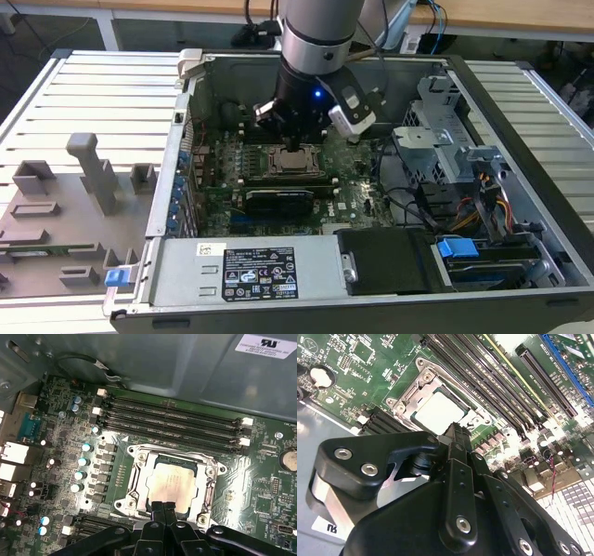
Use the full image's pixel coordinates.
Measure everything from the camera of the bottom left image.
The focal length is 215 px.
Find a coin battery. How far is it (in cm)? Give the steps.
Position in the image: (291, 460)
Edge pixels: (291, 449), (291, 471)
Apparent size = 471 − 449 = 22 px
Actual size ≈ 2.2 cm
Distance from the camera = focal length × actual size ÷ apparent size = 215 × 2.2 ÷ 22 = 21.5 cm
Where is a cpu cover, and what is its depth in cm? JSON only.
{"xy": [138, 478], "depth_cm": 21.1}
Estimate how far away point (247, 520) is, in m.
0.206
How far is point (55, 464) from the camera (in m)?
0.212
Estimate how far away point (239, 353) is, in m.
0.131
